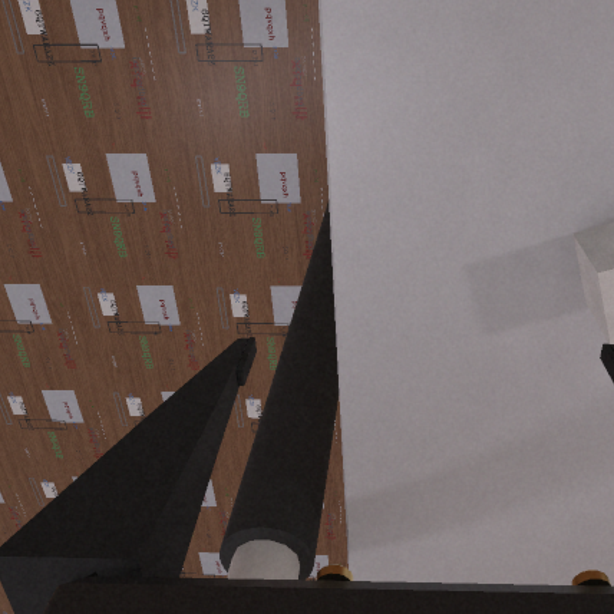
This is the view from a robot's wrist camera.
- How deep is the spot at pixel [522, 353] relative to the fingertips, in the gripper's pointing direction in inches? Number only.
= 9.9
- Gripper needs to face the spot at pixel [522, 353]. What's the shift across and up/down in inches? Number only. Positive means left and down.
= [-3.7, 7.0]
